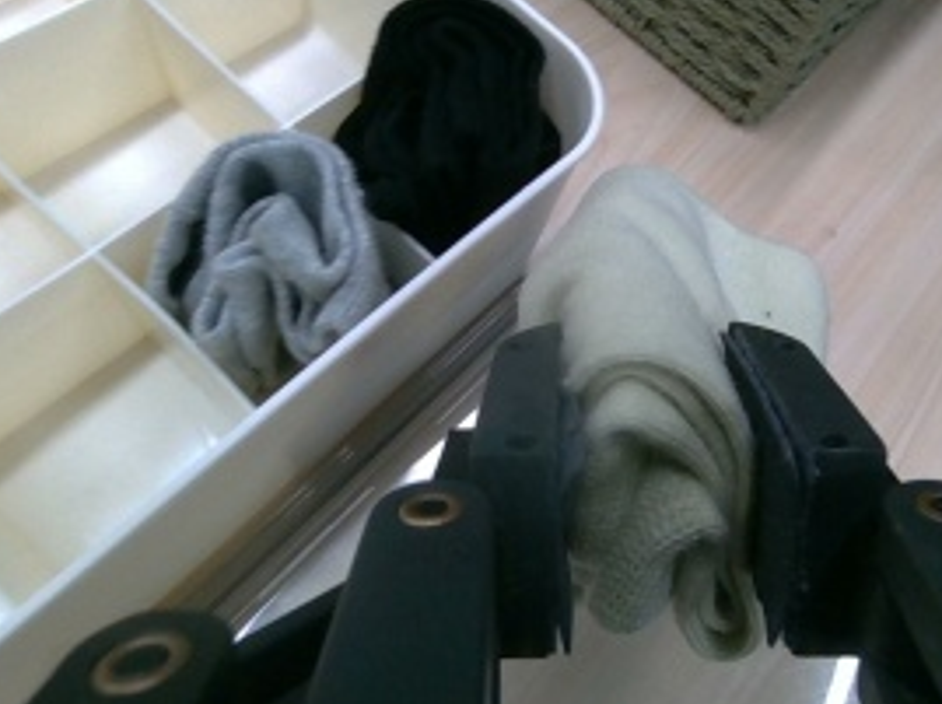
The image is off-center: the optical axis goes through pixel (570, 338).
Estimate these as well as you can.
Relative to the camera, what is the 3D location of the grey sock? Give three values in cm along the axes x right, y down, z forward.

(-6.5, -1.5, 16.2)

